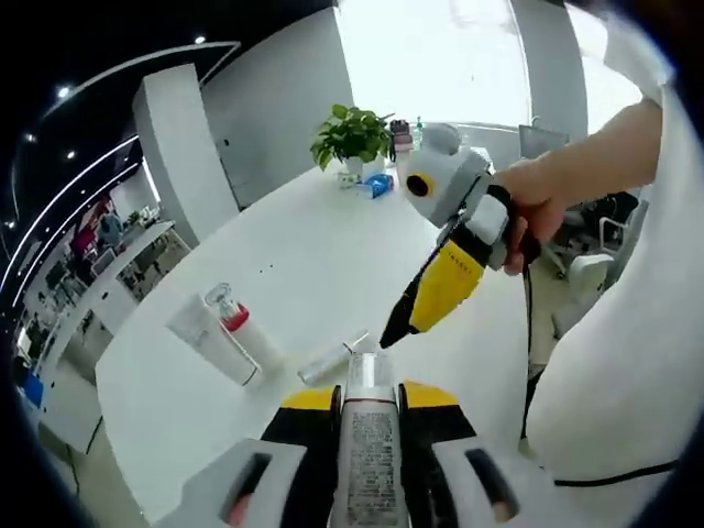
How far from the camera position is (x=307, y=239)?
657mm

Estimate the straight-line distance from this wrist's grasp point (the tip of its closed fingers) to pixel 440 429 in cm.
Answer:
6.6

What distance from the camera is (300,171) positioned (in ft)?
8.56

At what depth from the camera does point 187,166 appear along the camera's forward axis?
5.781 feet

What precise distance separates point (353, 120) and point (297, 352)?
0.89 meters

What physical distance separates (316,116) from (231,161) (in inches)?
64.23

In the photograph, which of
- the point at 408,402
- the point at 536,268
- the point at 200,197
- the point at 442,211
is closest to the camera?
the point at 408,402

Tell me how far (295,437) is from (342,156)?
39.84 inches

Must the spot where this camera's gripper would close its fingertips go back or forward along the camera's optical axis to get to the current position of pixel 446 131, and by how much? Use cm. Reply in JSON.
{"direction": "forward", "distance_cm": 2.7}

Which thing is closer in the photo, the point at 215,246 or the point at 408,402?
the point at 408,402

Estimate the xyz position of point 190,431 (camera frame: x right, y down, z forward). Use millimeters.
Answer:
(-298, 265, 253)

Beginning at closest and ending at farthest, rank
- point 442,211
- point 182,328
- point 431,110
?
point 442,211
point 182,328
point 431,110

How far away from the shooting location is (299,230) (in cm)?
71.5

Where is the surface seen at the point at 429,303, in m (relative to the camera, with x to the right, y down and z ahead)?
(0.035, 0.013, 0.119)

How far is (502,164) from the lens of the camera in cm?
162.0

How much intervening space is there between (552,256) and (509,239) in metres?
1.69

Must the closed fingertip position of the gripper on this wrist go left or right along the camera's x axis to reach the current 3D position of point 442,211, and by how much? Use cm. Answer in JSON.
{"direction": "right", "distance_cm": 7.4}

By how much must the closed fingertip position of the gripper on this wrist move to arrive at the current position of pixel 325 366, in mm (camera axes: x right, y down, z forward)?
(-54, 82, 206)

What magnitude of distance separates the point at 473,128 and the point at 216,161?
271.3 cm

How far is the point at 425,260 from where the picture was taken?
1.614ft

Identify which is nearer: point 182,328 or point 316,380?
point 182,328

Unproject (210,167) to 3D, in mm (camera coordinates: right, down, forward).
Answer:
(-1746, -1275, 2032)

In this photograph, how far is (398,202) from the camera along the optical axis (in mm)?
739

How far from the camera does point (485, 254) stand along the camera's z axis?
12.1cm

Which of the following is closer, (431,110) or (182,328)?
(182,328)

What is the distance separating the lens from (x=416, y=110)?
5.596 feet

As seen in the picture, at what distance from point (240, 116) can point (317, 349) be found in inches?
132.09
